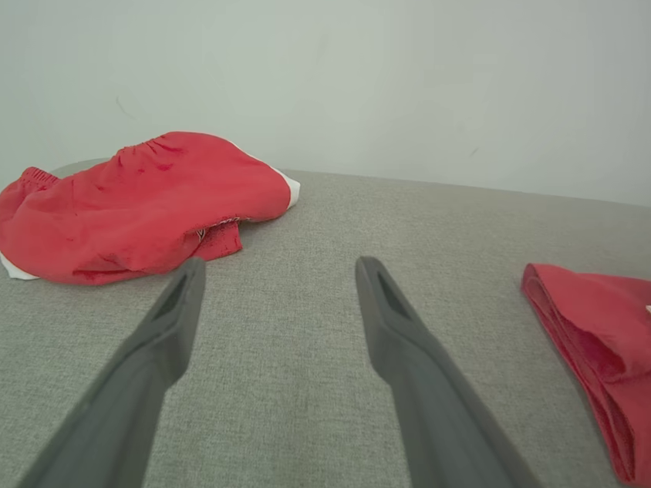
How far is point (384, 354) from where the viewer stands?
8.5cm

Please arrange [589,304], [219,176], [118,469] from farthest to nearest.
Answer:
[219,176]
[589,304]
[118,469]

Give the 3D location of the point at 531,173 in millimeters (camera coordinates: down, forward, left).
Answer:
(-117, 668, -342)

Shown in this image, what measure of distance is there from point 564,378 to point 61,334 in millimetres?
300

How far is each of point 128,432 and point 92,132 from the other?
68.8 cm

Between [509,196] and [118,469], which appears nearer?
[118,469]

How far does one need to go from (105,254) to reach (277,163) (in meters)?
0.44

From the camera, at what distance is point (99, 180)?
0.33 meters

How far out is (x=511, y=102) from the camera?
0.61m

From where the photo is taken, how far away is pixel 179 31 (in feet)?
1.76

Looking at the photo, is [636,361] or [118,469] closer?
[118,469]

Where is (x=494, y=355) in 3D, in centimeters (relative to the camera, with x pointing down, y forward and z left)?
(6.7, 23.4, -10.1)

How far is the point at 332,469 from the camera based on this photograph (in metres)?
0.17

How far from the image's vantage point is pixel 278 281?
26.2 cm

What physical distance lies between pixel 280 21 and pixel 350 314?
0.48 m

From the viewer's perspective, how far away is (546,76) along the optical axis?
1.955ft

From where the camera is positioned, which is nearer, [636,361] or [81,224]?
[636,361]

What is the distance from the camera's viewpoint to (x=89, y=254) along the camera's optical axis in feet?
0.73

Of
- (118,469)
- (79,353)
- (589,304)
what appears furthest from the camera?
(589,304)

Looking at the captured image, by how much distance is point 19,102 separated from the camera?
56.7cm

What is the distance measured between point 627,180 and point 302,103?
1.836 ft

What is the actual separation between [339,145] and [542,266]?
0.42 meters

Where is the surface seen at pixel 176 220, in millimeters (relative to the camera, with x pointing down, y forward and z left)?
(-16, 248, 102)
